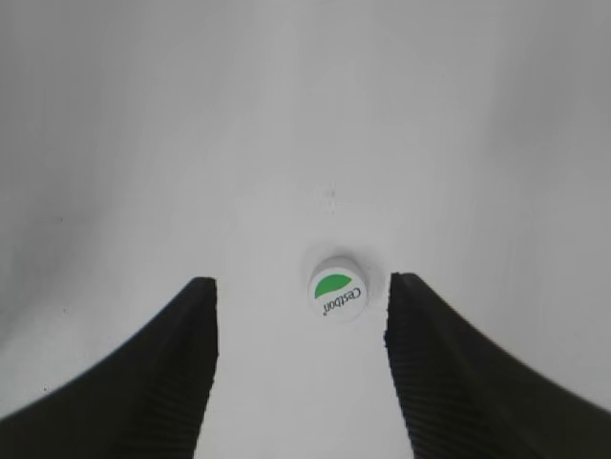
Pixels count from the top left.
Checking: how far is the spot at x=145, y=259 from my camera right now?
26.8 cm

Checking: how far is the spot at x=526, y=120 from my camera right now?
22.2 cm

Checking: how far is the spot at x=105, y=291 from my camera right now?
27.6 cm

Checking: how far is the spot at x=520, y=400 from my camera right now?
6.8 cm

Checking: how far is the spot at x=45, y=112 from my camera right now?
25.7 cm

